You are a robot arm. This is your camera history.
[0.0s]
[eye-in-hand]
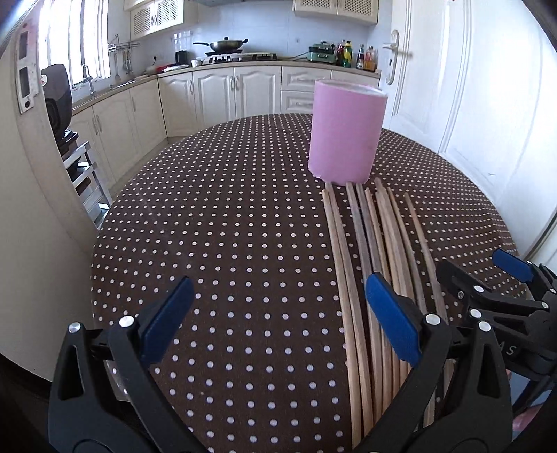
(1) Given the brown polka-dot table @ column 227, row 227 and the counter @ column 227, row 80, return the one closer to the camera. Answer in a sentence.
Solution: The nearer one is the brown polka-dot table.
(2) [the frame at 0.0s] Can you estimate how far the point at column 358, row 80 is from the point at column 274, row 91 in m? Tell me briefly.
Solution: Close to 0.64 m.
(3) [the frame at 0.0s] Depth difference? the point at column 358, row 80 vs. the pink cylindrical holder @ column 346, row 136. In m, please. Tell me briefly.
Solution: 1.08 m.
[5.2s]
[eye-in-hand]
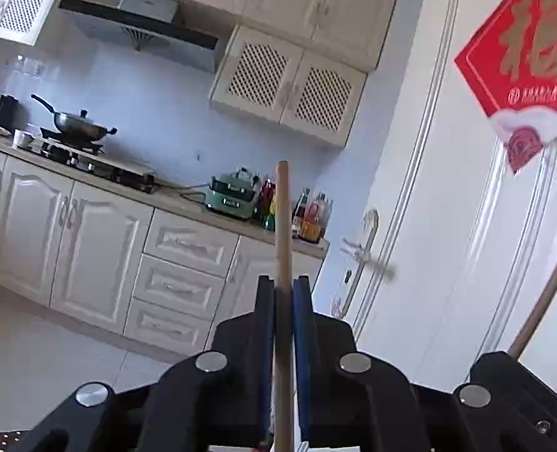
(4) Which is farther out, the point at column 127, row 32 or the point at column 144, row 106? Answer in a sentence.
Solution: The point at column 144, row 106 is more distant.
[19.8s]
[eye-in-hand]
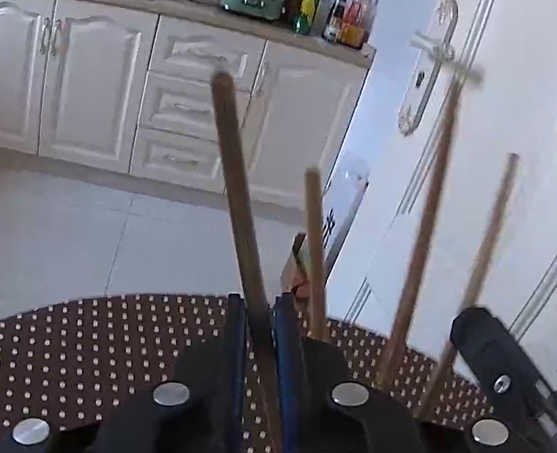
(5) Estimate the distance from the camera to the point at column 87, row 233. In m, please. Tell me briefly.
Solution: 1.33 m, roughly.
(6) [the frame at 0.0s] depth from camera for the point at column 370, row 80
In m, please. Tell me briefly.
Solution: About 1.25 m.
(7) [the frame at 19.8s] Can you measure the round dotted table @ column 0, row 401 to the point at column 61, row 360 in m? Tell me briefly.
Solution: About 0.05 m.
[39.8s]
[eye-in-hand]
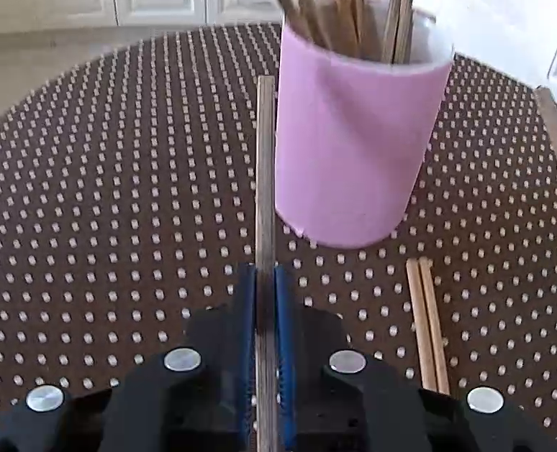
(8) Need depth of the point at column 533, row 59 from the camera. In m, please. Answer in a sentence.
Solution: I'd say 0.45 m.
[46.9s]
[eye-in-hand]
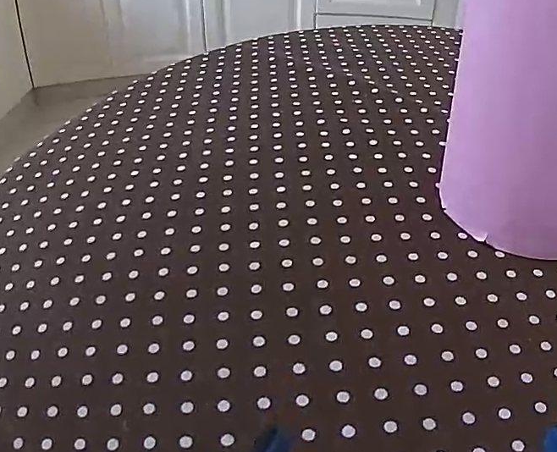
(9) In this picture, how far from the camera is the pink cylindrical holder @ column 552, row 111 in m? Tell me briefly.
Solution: About 0.14 m from the camera.
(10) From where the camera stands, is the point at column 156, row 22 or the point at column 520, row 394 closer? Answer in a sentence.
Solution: The point at column 520, row 394 is nearer the lens.
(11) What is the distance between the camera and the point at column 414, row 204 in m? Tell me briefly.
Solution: 0.20 m from the camera.
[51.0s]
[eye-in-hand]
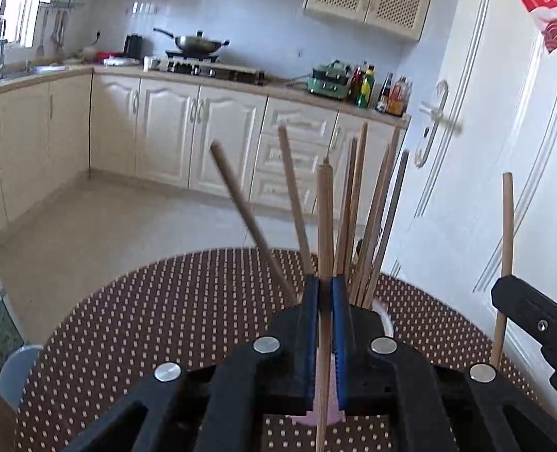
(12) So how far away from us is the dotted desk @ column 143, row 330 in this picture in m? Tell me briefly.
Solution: Estimated at 0.28 m.
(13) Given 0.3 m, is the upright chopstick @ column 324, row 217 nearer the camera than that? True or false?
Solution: True.
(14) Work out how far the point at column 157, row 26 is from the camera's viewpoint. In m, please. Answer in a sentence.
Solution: Its depth is about 1.67 m.
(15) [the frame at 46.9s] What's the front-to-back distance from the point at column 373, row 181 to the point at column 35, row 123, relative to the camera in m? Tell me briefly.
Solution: Around 1.45 m, I think.
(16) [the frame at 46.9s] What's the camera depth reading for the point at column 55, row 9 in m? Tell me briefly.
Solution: Around 1.58 m.
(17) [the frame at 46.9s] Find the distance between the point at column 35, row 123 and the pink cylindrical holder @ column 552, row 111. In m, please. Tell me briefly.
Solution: Around 1.82 m.
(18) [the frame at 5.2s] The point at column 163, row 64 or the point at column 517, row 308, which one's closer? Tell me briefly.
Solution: the point at column 517, row 308
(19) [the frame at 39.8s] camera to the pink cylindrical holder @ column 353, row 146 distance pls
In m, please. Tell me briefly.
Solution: Estimated at 0.16 m.
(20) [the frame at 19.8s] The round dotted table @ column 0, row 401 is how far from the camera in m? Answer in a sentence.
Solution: I'd estimate 0.20 m.
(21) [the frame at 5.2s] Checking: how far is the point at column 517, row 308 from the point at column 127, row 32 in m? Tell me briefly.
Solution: Somewhere around 1.76 m.
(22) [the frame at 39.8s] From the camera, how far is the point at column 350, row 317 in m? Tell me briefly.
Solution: Around 0.19 m.
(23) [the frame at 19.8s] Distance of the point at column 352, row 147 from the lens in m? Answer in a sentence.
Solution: That's 1.50 m.
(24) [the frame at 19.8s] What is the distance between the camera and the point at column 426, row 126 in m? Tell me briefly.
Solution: Estimated at 0.64 m.
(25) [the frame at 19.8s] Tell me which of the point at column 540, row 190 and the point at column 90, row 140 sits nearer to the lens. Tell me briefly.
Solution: Should be the point at column 540, row 190.
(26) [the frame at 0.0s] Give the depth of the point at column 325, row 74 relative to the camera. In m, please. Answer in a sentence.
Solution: I'd say 1.29 m.
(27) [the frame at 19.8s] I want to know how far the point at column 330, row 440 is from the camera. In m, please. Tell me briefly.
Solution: About 0.07 m.
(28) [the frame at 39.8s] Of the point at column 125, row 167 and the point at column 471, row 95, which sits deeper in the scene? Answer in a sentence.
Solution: I'd go with the point at column 471, row 95.
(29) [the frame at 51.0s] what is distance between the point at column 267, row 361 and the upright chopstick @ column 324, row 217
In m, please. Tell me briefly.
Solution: About 0.08 m.
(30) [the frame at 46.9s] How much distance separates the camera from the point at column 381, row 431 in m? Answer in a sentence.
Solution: It's roughly 0.12 m from the lens.
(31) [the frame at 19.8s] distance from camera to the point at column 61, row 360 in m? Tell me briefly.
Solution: Maybe 0.24 m.
